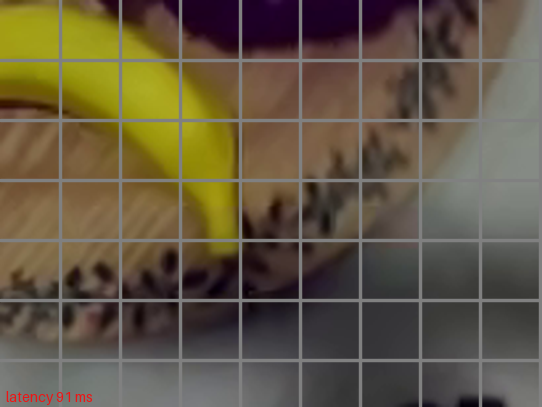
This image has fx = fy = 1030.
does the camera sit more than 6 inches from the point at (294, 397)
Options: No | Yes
Yes
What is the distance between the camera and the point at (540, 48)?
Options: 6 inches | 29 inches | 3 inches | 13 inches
13 inches
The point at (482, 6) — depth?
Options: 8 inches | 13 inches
13 inches
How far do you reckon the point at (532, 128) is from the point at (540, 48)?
1 inch
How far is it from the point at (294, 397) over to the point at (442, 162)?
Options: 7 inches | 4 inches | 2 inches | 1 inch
4 inches
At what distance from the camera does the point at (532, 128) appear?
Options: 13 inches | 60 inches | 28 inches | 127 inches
13 inches
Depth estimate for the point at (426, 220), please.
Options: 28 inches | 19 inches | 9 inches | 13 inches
13 inches
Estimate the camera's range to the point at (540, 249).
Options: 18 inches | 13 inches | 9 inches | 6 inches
13 inches
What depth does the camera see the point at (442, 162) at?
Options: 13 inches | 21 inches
13 inches
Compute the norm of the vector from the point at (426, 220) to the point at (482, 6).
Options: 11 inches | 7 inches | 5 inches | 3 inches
3 inches
